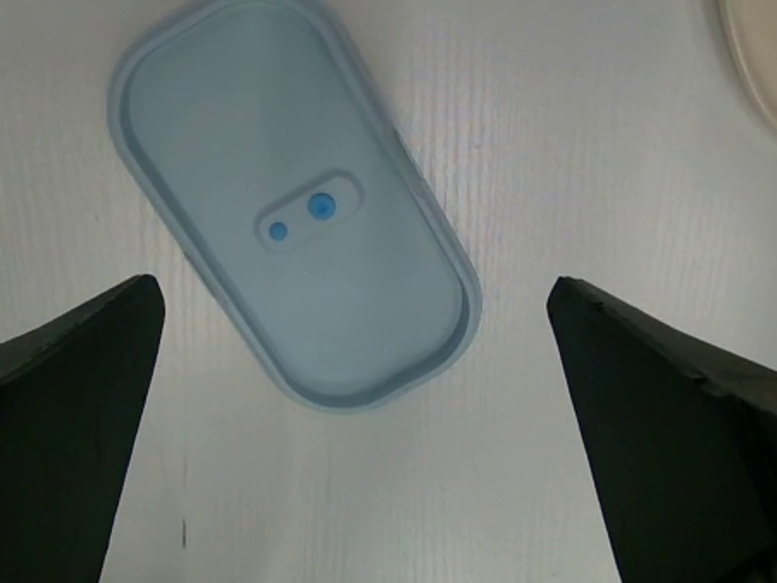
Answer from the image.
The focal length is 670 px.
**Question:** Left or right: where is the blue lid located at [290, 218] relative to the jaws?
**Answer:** left

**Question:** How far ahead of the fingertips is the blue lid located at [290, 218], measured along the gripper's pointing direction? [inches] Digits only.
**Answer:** 3.9

